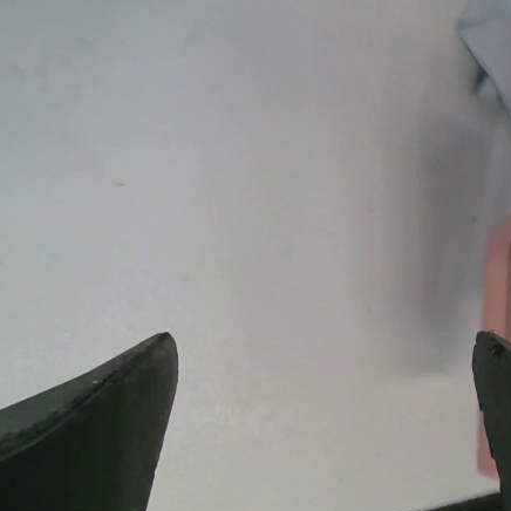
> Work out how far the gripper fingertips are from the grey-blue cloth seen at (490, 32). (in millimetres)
about 291 mm
